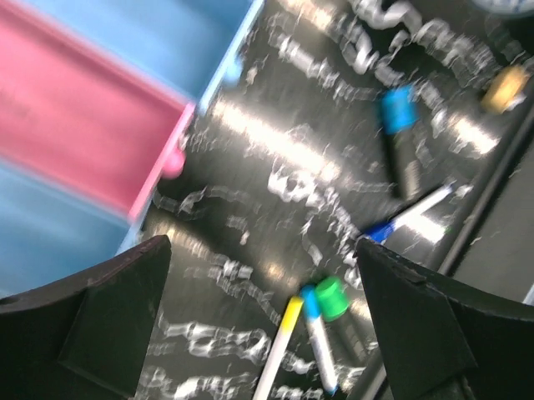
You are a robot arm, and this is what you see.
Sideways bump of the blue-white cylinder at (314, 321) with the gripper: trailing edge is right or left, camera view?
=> Left.
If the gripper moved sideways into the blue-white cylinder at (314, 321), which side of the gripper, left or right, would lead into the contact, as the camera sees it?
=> Right.
